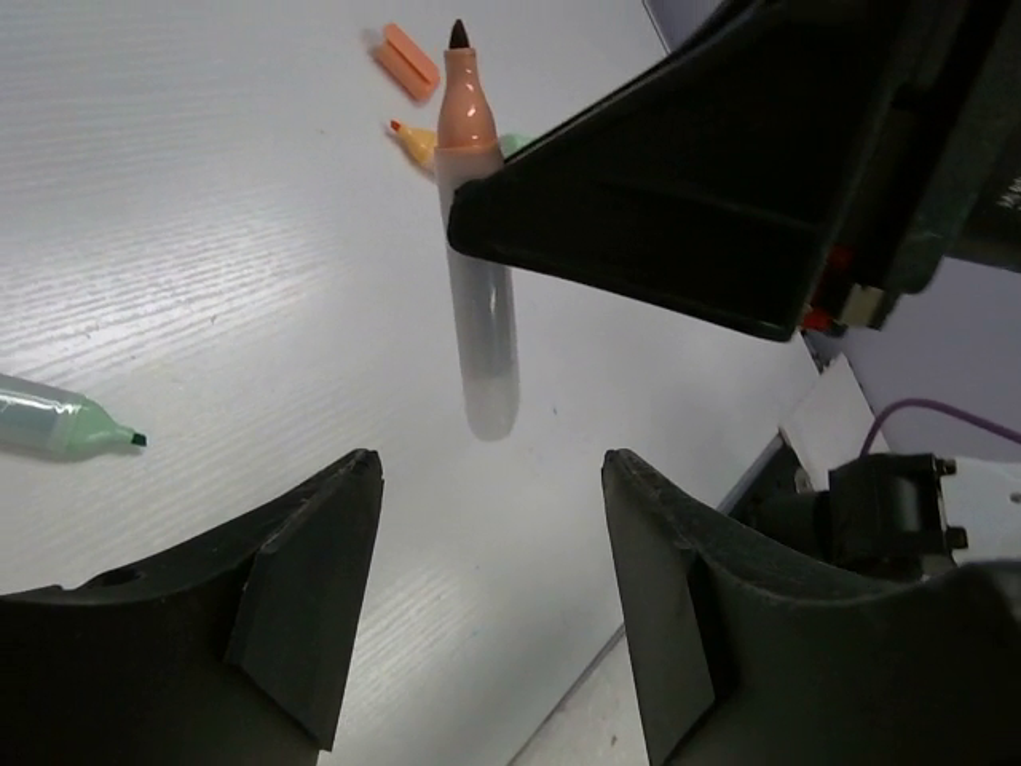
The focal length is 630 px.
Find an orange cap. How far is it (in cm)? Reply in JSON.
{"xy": [399, 55], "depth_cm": 37.9}
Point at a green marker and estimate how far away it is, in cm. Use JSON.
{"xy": [43, 418], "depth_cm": 22.7}
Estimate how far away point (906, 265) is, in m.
0.125
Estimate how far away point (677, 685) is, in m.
0.083
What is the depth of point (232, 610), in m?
0.073
